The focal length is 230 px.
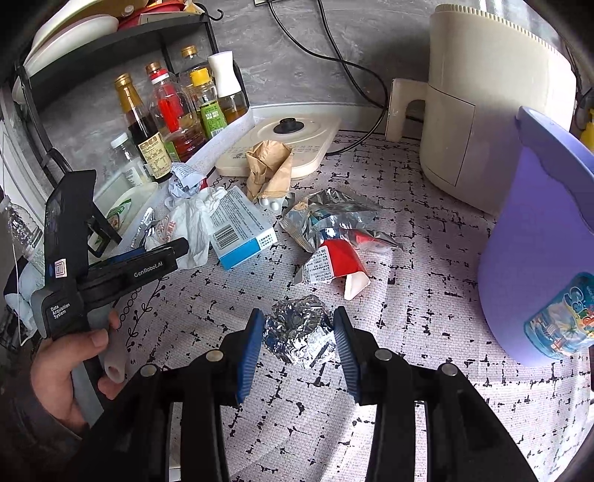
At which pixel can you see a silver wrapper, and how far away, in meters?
[327, 219], 0.211 meters

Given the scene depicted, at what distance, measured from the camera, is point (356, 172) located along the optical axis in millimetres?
306

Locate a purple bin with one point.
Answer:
[535, 260]

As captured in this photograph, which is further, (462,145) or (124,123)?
(124,123)

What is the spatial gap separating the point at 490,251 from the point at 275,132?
376 millimetres

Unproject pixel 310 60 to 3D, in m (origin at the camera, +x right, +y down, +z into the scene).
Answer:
(0.026, -0.379, 0.326)

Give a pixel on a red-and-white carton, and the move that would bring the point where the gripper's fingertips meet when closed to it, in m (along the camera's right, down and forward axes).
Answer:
(334, 267), offset (0.030, -0.026, 0.059)

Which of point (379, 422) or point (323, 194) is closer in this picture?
point (379, 422)

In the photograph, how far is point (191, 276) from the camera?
23.5 cm

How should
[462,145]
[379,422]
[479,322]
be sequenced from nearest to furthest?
[379,422] → [479,322] → [462,145]

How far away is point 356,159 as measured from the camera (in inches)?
12.94

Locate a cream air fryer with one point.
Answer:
[490,96]

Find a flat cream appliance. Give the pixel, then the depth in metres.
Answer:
(297, 141), 0.332 metres

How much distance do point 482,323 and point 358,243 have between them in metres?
0.152

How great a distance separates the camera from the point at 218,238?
0.230 m

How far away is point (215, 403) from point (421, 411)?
155mm

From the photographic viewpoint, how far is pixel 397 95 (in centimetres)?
24.8

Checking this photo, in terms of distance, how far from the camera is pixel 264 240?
0.232 metres

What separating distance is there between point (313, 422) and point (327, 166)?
1.053 ft

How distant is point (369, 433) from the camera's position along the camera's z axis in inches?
4.82

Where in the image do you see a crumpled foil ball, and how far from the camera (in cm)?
[301,330], 11.5 cm

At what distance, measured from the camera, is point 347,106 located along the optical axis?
1.241ft

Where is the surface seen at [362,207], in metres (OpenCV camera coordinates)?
(0.070, -0.050, 0.234)
